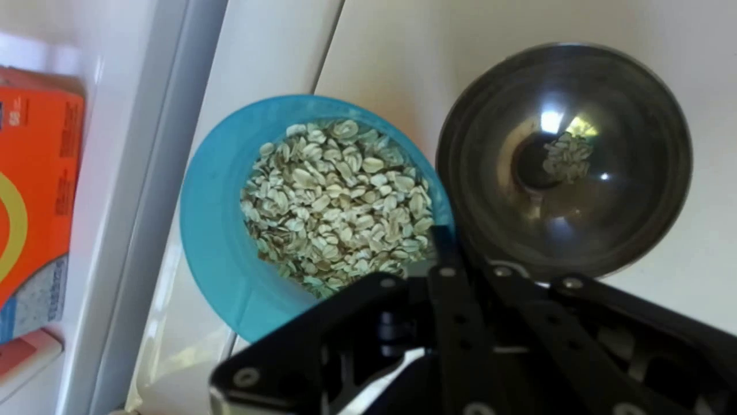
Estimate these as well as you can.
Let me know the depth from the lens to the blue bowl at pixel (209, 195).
Approximately 18.8 cm.
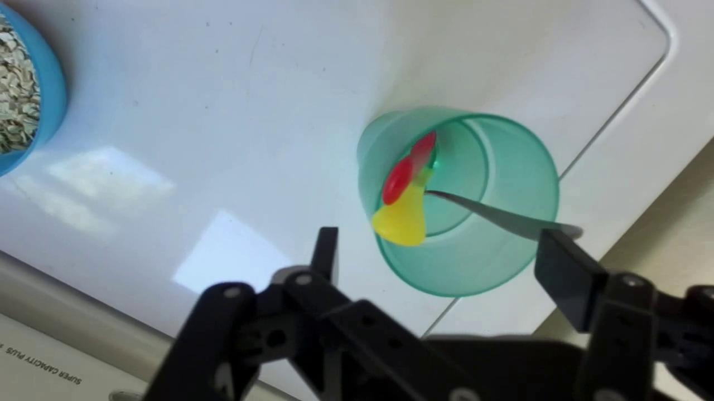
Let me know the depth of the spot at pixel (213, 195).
Approximately 30.7 cm.
